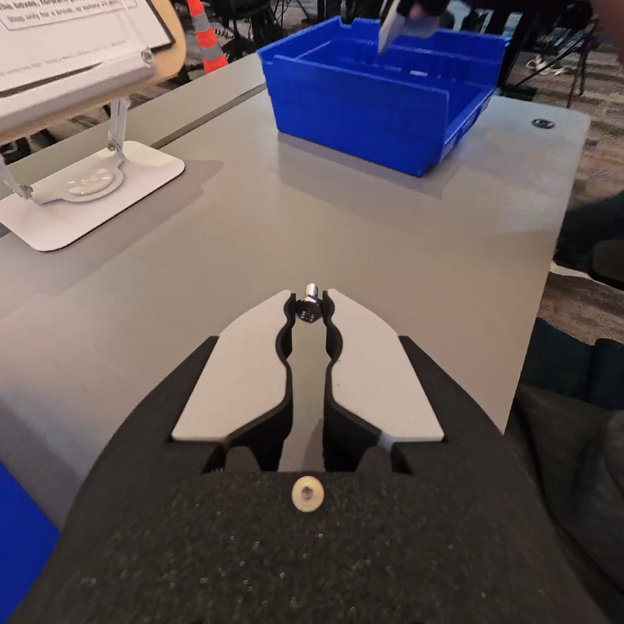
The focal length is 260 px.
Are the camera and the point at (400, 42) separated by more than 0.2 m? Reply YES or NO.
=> YES.
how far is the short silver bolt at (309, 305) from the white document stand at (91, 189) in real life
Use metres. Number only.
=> 0.418
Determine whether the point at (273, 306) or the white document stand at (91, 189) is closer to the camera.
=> point at (273, 306)
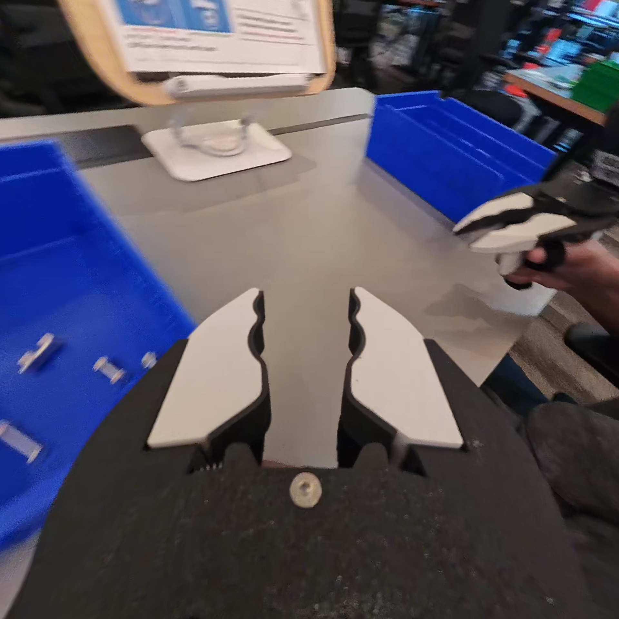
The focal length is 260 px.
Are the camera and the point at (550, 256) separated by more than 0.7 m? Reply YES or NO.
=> NO.
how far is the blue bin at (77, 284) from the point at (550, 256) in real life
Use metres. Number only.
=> 0.505
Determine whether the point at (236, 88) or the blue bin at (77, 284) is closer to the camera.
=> blue bin at (77, 284)
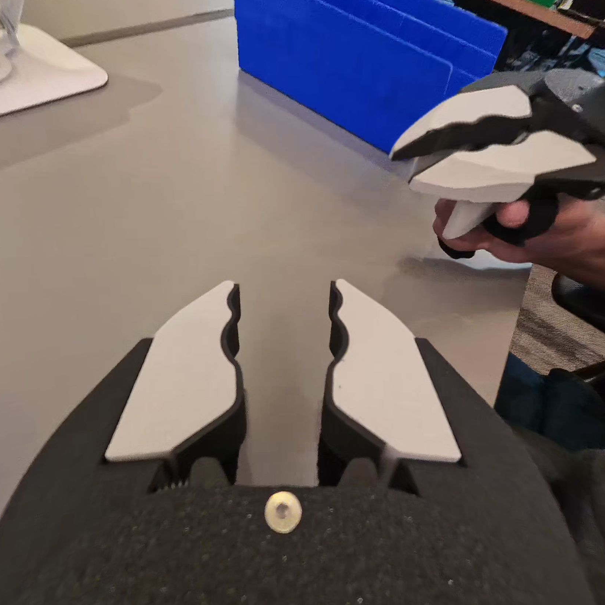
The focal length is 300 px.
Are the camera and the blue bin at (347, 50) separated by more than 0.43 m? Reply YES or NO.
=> NO.
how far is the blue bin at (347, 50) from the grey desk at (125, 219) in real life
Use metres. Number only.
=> 0.285
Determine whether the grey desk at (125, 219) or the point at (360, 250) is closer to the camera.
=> grey desk at (125, 219)
